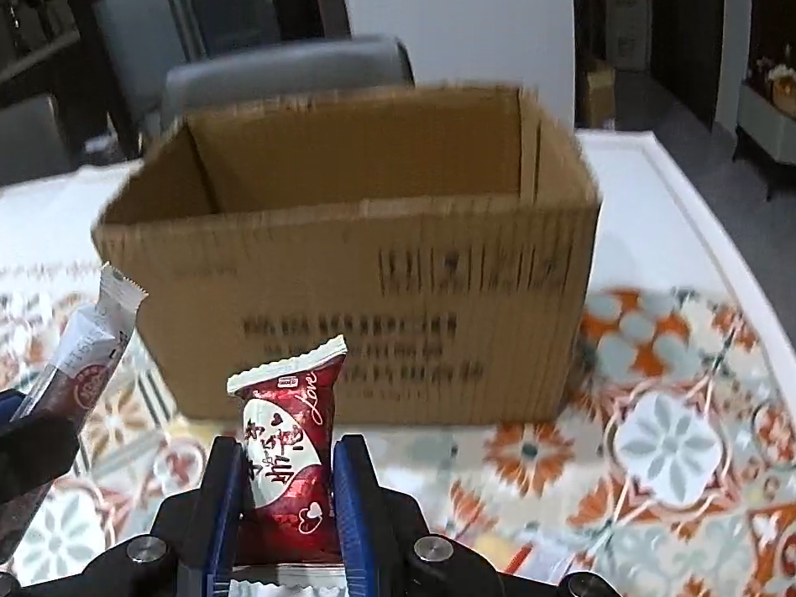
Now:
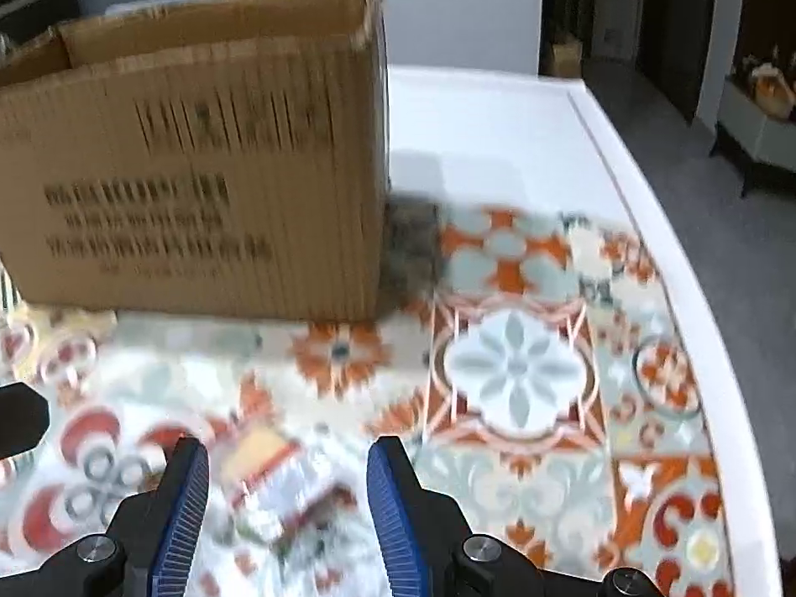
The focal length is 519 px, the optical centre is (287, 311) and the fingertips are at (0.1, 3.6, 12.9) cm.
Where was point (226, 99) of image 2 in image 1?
[477, 250]
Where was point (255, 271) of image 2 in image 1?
[462, 390]
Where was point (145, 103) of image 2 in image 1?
[391, 251]
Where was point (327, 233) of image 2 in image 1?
[538, 356]
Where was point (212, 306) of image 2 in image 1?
[407, 419]
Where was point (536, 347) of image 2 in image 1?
[680, 425]
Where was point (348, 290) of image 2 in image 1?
[542, 398]
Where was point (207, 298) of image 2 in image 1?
[407, 414]
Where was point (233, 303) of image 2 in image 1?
[432, 417]
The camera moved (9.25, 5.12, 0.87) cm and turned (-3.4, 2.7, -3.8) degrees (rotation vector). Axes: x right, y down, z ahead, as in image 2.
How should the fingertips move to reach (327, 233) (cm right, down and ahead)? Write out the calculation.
Match in image 1: (538, 356)
Lens distortion: too large to triangulate
Estimated depth: about 23.0 cm
Right of the camera = (x - centre x) * depth / focal length = (327 - 287) * 23.0 / 519 = 1.8 cm
Down from the camera = (y - centre y) * depth / focal length = (233 - 311) * 23.0 / 519 = -3.5 cm
Offset = (right, down, depth) - fingertips = (1.8, -3.5, 23.0) - (0.1, 3.6, 12.9) = (1.7, -7.1, 10.1) cm
Is that point where the fingertips would close? no
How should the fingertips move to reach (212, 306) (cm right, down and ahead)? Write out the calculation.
Match in image 1: (407, 419)
Lens distortion: small
Corrected for the turn = (407, 419) rotated by (3.4, -2.7, 3.8) degrees = (374, 393)
Shift in x = 374 - 212 = 162 px
Pixels from centre = 374 - 287 = 87 px
Depth = (focal length * move right - pixels from centre * move ahead) / shift = (519 * 9.25 - 87 * 0.87) / 162 = (4800.75 - 75.69) / 162 = 4725.06 / 162 = 29.2 cm
Right of the camera = (x - centre x) * depth / focal length = (212 - 287) * 29.2 / 519 = -4.2 cm
Down from the camera = (y - centre y) * depth / focal length = (306 - 311) * 29.2 / 519 = -0.3 cm
Offset = (right, down, depth) - fingertips = (-4.2, -0.3, 29.2) - (0.1, 3.6, 12.9) = (-4.3, -3.9, 16.3) cm
Is that point where the fingertips would close? no
